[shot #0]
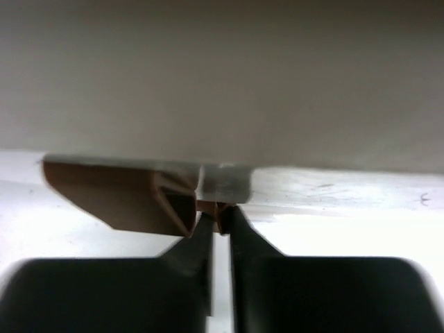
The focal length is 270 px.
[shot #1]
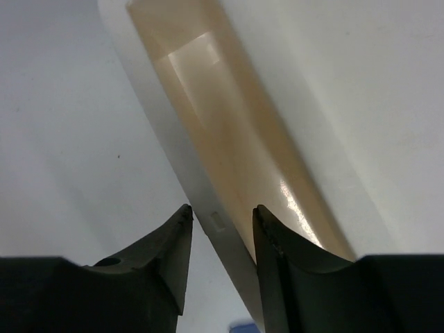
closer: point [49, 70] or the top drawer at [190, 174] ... the top drawer at [190, 174]
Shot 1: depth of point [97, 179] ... 366 millimetres
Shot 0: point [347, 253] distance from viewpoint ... 233 millimetres
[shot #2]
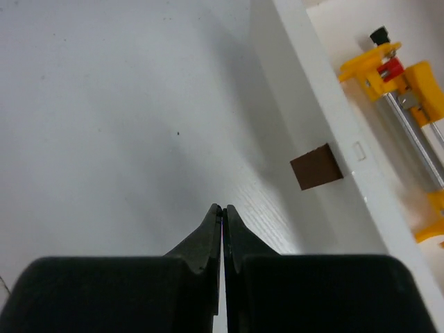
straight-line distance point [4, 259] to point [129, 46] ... 247 millimetres
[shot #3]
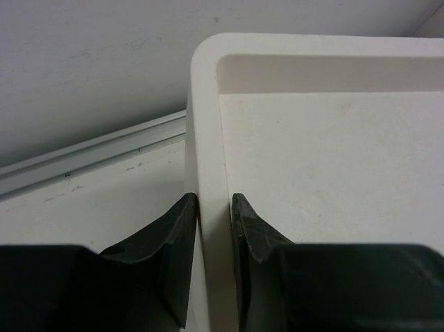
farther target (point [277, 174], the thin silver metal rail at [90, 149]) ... the thin silver metal rail at [90, 149]
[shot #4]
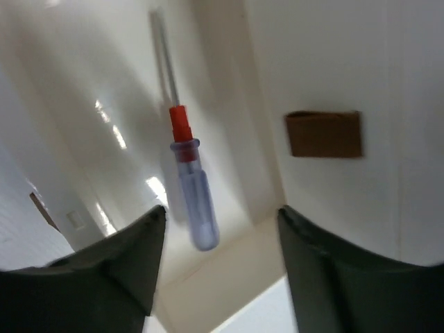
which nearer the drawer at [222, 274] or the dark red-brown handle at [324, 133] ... the dark red-brown handle
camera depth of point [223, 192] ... 246 millimetres
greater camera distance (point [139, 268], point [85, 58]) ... point [85, 58]
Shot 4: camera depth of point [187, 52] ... 198 millimetres
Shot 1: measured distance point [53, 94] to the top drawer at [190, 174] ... 343 millimetres
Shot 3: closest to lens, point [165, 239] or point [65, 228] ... point [165, 239]
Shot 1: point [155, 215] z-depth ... 362 millimetres
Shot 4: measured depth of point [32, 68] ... 158 millimetres
